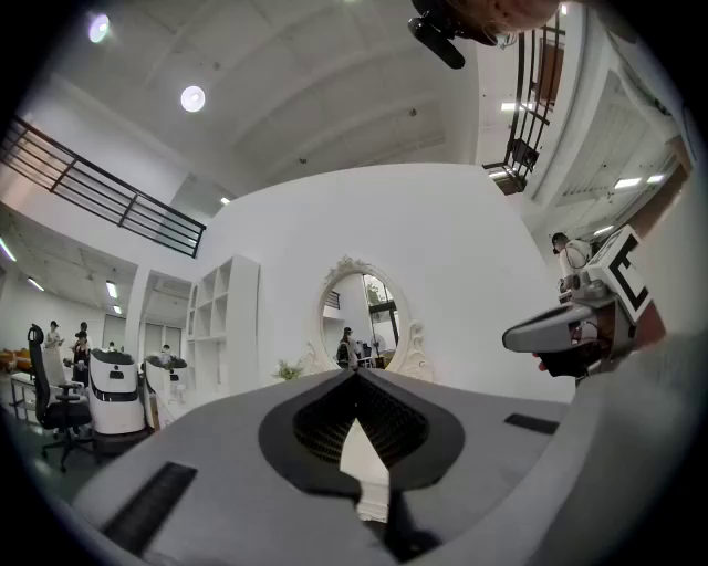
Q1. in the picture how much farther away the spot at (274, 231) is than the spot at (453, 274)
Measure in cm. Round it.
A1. Roughly 70 centimeters farther from the camera.

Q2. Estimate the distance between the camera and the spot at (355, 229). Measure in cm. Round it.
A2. It's 104 centimeters away.

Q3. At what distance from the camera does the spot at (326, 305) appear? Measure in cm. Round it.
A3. It's 99 centimeters away.

